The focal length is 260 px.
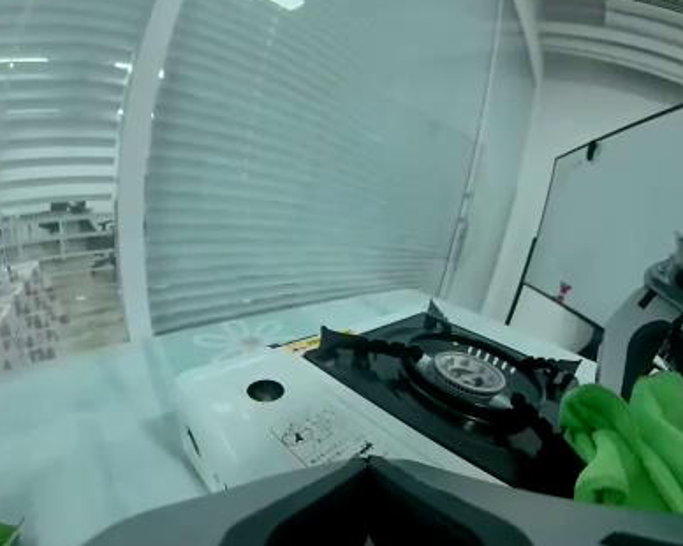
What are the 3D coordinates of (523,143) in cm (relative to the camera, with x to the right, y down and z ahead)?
(127.8, -99.0, 164.8)

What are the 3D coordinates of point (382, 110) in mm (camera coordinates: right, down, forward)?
(91, -384, 591)

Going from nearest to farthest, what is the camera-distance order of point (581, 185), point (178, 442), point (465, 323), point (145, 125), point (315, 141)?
1. point (178, 442)
2. point (145, 125)
3. point (315, 141)
4. point (465, 323)
5. point (581, 185)

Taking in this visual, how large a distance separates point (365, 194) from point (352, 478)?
0.62m

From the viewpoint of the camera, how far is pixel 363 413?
14.1 centimetres

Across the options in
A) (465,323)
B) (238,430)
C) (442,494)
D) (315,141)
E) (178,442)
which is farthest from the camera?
(465,323)

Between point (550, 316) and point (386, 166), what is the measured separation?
5.683ft

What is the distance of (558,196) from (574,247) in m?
0.46

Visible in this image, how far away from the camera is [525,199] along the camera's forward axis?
5.787 ft

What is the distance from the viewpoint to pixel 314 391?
0.15m

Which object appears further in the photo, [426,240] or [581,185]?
[581,185]

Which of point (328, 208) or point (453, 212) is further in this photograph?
point (453, 212)

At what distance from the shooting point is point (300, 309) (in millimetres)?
522

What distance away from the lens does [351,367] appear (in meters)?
0.19

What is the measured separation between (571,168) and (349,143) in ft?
5.09

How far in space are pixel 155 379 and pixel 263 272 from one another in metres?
0.28

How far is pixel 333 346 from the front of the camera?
0.20 metres

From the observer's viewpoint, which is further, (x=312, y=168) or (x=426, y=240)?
(x=426, y=240)

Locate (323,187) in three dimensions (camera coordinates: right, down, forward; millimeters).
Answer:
(-38, -174, 540)

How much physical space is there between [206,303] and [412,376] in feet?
1.20

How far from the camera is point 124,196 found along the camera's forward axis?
27.5 cm

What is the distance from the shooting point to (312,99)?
46.1 cm

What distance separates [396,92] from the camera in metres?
0.61
